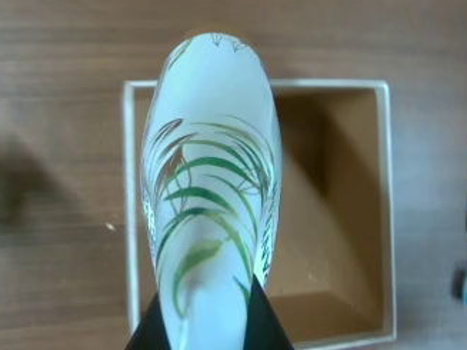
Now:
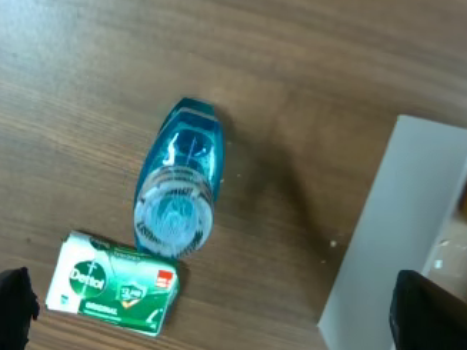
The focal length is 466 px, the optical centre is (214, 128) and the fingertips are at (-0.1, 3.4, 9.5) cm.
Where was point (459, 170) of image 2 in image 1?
[124, 120]
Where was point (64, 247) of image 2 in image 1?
out of view
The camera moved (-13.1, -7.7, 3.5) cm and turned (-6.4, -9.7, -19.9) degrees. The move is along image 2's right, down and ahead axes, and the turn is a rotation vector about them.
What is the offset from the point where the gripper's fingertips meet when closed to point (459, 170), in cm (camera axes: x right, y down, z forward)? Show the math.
Same point in image 1: (124, 120)
Lens distortion: small
Corrected for the turn = (124, 120) rotated by (6.4, 9.7, 19.9) degrees = (219, 53)
Parallax in x = 219 - 459 = -240 px
Pixels from centre = 219 - 214 = 5 px
Depth = (focal length · move right - pixels from centre · move ahead) / parallax = (466 · (-13.1) - 5 · 3.5) / (-240) = (-6104.6 - 17.5) / (-240) = -6122.1 / (-240) = 25.5 cm
Right of the camera = (x - centre x) · depth / focal length = (459 - 214) · 25.5 / 466 = 13.4 cm
Down from the camera = (y - centre y) · depth / focal length = (170 - 128) · 25.5 / 466 = 2.3 cm
Offset = (right, down, depth) - fingertips = (13.4, 2.3, 25.5) - (-0.1, 3.4, 9.5) = (13.5, -1.1, 16.0) cm
If I closed now, would that point be between the fingertips? no
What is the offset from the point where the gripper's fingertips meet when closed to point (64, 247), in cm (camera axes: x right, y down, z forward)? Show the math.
Same point in image 1: out of view, so can't triangulate
Depth ≈ 33.6 cm
Right of the camera = (x - centre x) · depth / focal length = (64 - 214) · 33.6 / 466 = -10.8 cm
Down from the camera = (y - centre y) · depth / focal length = (247 - 128) · 33.6 / 466 = 8.6 cm
Offset = (right, down, depth) - fingertips = (-10.8, 8.6, 33.6) - (-0.1, 3.4, 9.5) = (-10.7, 5.2, 24.1) cm
If I closed now, would that point be between the fingertips? no
